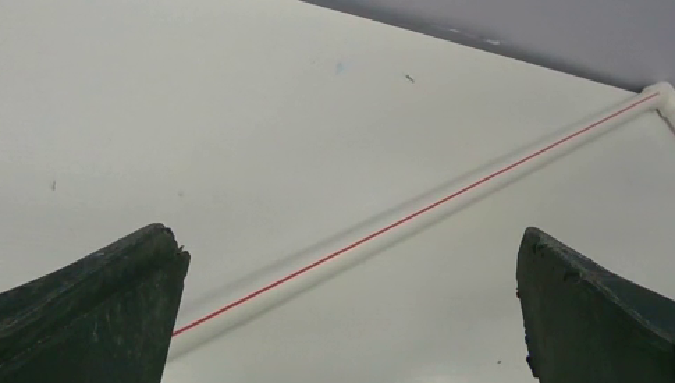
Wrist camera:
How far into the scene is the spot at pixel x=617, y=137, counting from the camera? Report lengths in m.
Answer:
0.783m
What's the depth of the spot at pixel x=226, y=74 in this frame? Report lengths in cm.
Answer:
55.8cm
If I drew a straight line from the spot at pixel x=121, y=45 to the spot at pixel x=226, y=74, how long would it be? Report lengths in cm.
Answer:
9.2cm
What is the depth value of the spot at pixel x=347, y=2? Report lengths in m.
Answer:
0.673m
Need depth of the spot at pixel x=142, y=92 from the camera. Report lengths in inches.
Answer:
20.2in
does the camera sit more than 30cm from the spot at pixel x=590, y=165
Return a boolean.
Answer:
true
